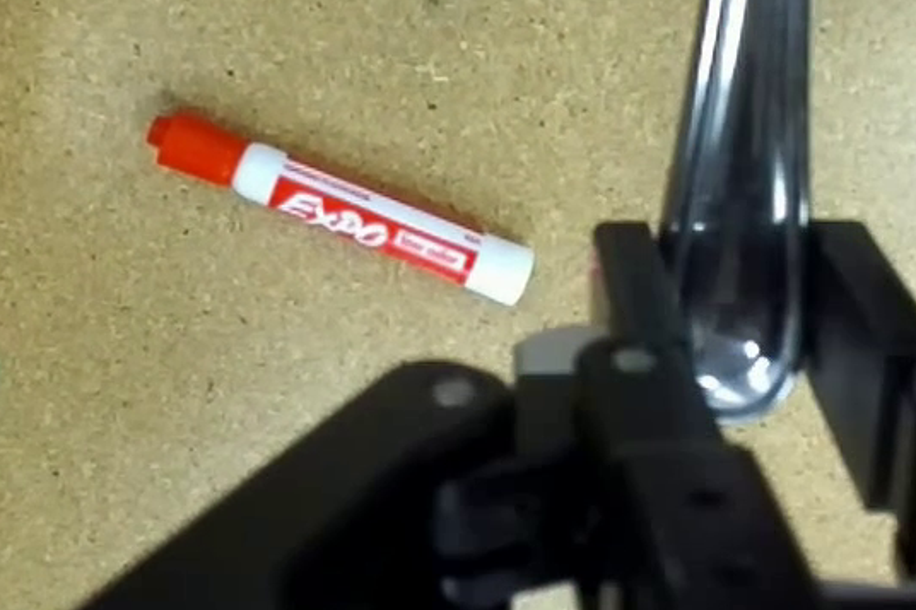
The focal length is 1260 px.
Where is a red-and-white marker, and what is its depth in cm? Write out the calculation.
Location: (472, 258)
Endpoints: (151, 128), (526, 280)
Span in pixels = sqrt((526 - 151)^2 + (280 - 128)^2) = 405 px
Real span: about 12.4 cm
Depth = focal length * real span / span in pixels = 1260 * 12.4 / 405 = 38.6 cm
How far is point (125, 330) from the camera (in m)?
0.425
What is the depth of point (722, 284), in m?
0.165
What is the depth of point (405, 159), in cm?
39.3
